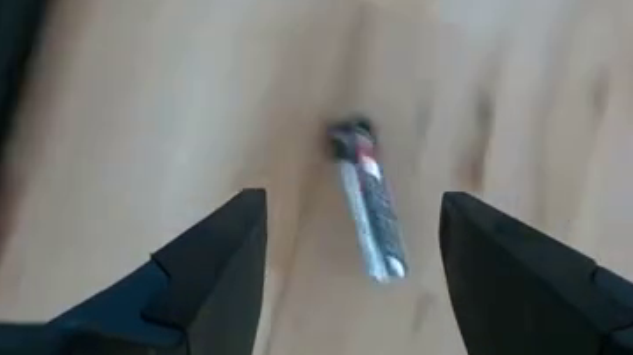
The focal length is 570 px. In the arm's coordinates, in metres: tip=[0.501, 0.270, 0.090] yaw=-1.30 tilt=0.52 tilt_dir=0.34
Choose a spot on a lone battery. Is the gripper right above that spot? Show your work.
Lone battery: at (368, 201)
Going straight down, the gripper lands at: (346, 217)
Offset right in the image ≈ 0.007 m
Offset up in the image ≈ 0.005 m
Image right, in the arm's axes = (cos(yaw), sin(yaw)) = (cos(-1.30), sin(-1.30)) = (0.267, -0.964)
Image up, in the arm's axes = (-sin(yaw), cos(yaw)) = (0.964, 0.267)
Move = offset right × image right + offset up × image up = 0.007 × (0.267, -0.964) + 0.005 × (0.964, 0.267) = (0.007, -0.005) m
New position = tip + move = (0.501, 0.270) + (0.007, -0.005) = (0.508, 0.265) m
Length of the move = √(0.007² + (-0.005)²) = 0.009 m
Lined up (within 0.02 m)? 0.009 < 0.02, so yes
